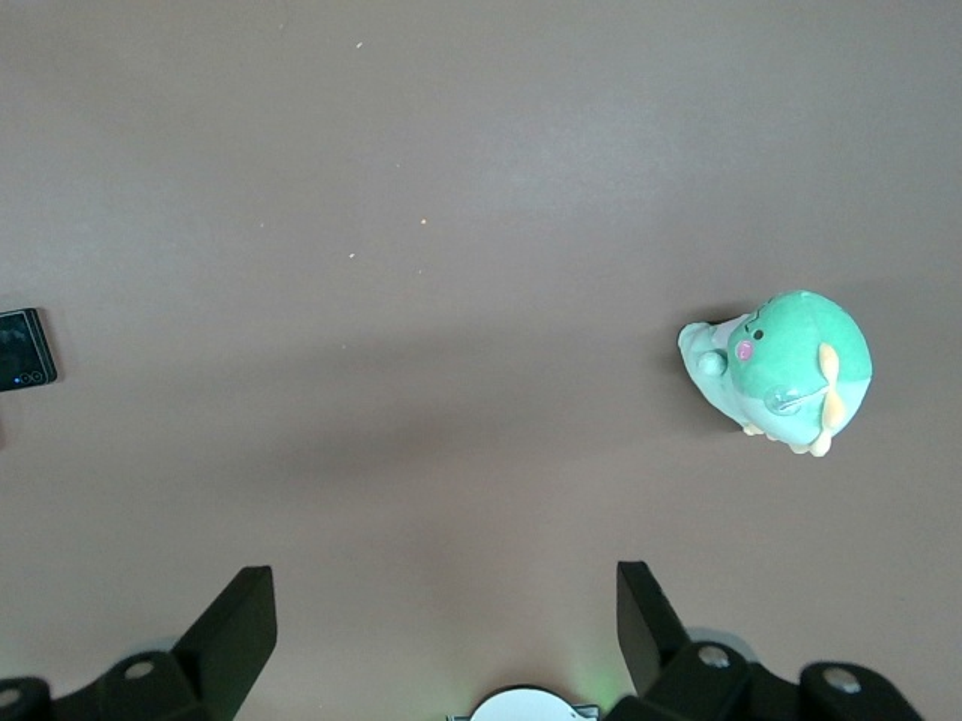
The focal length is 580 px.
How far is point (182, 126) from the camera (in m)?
0.588
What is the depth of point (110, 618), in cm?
71.5
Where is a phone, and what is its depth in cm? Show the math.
Position in the image: (26, 350)
Edge pixels: (16, 311), (30, 387)
Span in pixels = √((30 − 16)² + (387 − 311)²) = 77 px
Real span ≈ 8.4 cm
Depth = focal length × real span / span in pixels = 580 × 8.4 / 77 = 63.3 cm
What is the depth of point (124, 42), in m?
0.573
